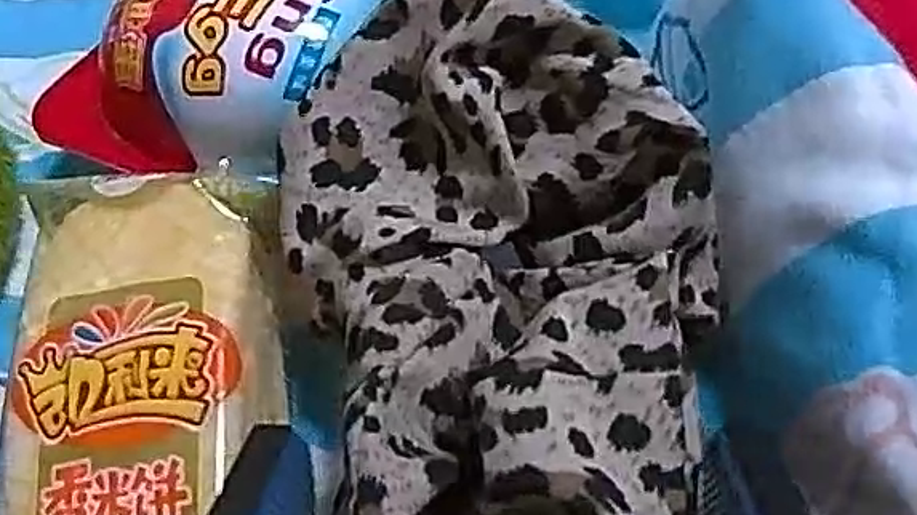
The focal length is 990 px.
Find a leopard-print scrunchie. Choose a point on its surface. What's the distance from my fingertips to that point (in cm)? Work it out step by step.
Where the fingertips would meet: at (525, 465), depth ~ 12.9 cm
Leopard-print scrunchie: at (493, 183), depth ~ 13.6 cm
Ahead = object depth - fingertip depth = 13.6 - 12.9 = 0.7 cm
Right of the fingertips ~ -0.4 cm
Down from the fingertips ~ -3.8 cm
Straight-line distance = sqrt(ahead**2 + right**2 + down**2) = sqrt(0.7**2 + (-0.4)**2 + (-3.8)**2) = 3.9 cm
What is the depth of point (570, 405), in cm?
10.8
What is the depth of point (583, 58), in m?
0.135
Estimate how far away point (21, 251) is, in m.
0.177
